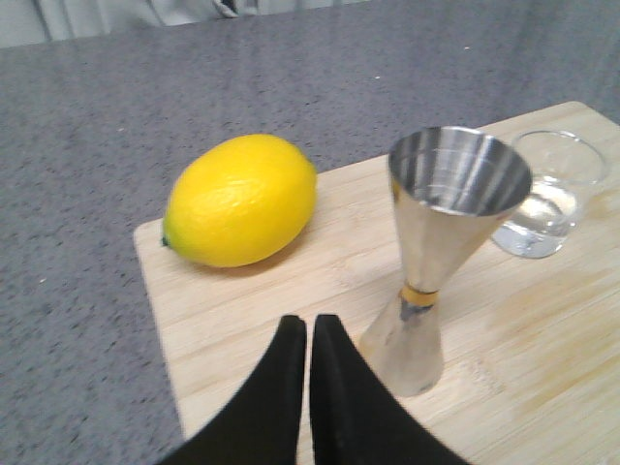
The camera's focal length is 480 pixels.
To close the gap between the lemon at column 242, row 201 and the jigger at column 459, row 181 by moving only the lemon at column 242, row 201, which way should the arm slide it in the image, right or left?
right
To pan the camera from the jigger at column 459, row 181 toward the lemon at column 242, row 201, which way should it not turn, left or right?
right
